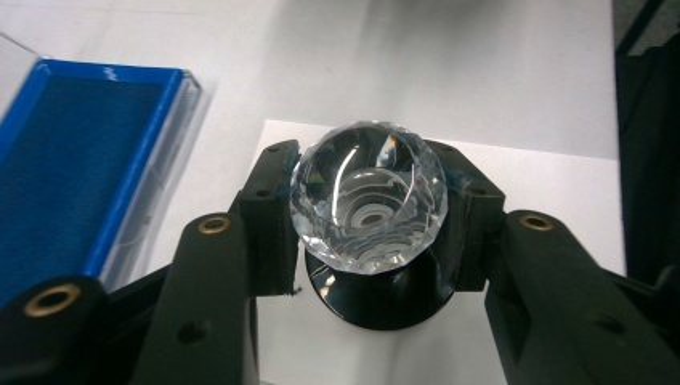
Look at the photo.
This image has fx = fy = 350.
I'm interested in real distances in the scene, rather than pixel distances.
From the spot at pixel [127, 23] to the spot at pixel [291, 116] it is 12.7 centimeters.
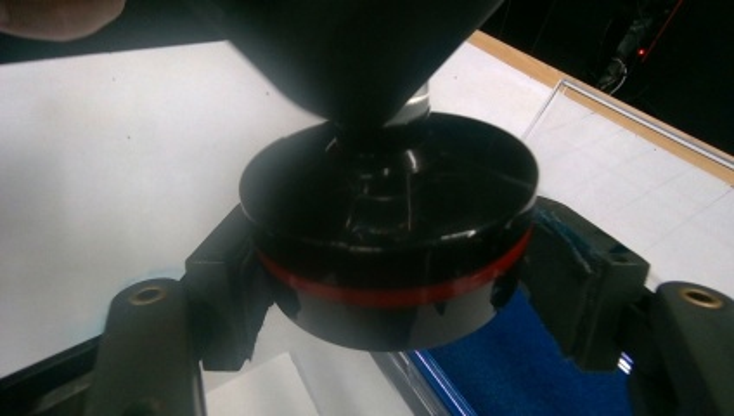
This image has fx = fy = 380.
From the spot at pixel [146, 113] to the spot at pixel [435, 170] it is 28.1 centimeters.
